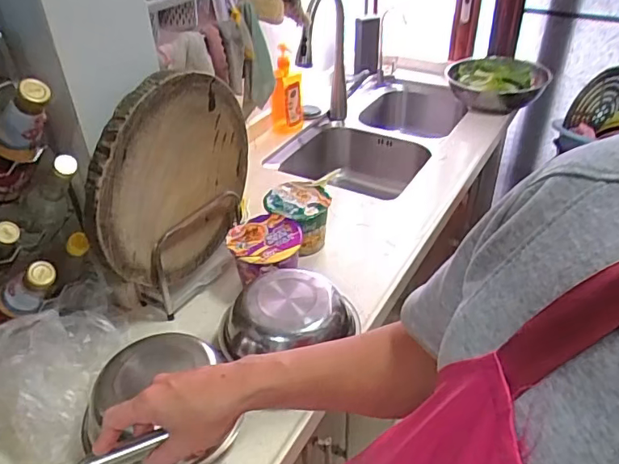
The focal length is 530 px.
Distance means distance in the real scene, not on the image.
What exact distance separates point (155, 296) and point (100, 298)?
97mm

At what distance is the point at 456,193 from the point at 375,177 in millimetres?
505

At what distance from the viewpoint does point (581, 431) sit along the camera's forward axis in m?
0.22

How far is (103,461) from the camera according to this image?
19.86 inches

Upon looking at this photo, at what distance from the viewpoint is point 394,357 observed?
0.50m

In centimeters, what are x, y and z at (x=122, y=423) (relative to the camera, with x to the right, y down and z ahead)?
(-16.9, 17.2, 47.8)

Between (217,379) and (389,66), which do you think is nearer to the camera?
(217,379)

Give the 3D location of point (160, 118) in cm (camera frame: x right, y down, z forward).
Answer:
(-23.2, -17.7, 82.6)

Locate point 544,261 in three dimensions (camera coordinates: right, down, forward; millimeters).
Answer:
(123, 15, 277)

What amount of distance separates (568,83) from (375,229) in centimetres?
110.1

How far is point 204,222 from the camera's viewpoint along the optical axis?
100.3cm

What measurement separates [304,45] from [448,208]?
0.61 metres

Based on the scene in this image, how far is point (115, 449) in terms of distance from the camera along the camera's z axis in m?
0.51

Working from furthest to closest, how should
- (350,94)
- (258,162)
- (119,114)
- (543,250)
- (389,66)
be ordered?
(389,66) → (350,94) → (258,162) → (119,114) → (543,250)

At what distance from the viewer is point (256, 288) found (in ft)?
2.77

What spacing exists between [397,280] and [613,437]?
84.8 cm

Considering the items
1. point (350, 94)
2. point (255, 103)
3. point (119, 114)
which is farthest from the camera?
point (350, 94)

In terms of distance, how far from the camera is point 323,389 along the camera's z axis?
1.594ft

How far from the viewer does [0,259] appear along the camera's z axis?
30.60 inches

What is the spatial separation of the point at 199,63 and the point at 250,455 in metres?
0.74

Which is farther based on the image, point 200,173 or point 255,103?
point 255,103

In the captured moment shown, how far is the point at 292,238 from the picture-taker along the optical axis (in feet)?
3.27

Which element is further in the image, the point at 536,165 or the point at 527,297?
the point at 536,165
